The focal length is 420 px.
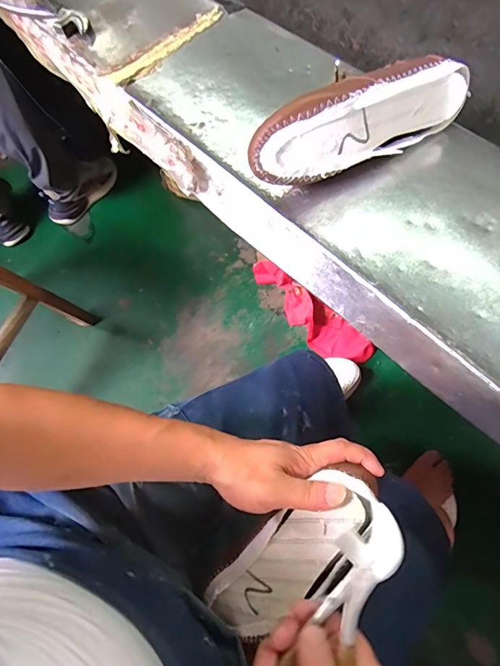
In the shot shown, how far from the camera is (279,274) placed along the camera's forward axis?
110.7cm

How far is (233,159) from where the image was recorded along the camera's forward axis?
1.578 ft

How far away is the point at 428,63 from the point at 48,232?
118.3cm

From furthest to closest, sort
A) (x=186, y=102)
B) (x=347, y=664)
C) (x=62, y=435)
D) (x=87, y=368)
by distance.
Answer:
(x=87, y=368), (x=186, y=102), (x=62, y=435), (x=347, y=664)

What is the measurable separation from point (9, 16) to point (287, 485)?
0.78 metres

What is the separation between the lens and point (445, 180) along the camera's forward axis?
1.405ft

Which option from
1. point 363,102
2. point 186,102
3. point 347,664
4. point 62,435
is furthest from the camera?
point 186,102

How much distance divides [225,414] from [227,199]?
251mm

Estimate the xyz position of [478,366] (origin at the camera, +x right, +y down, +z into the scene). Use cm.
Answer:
(18.9, 2.8, 34.9)

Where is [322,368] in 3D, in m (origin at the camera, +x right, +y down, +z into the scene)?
(0.097, 0.048, 0.565)

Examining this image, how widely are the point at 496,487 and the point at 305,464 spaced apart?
767 millimetres

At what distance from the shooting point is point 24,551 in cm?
36.9

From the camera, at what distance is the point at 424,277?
39.2 centimetres

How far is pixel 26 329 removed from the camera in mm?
1135

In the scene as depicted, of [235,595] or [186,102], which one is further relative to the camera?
[186,102]

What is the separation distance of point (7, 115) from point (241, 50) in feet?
2.14

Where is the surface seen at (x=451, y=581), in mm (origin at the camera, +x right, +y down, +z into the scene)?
(420, 517, 876)

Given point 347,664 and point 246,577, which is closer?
point 347,664

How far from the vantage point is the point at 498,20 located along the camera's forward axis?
0.57 m

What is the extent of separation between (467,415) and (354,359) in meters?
0.68

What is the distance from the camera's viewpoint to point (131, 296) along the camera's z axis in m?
1.17

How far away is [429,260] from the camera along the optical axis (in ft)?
1.31

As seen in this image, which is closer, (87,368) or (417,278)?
(417,278)
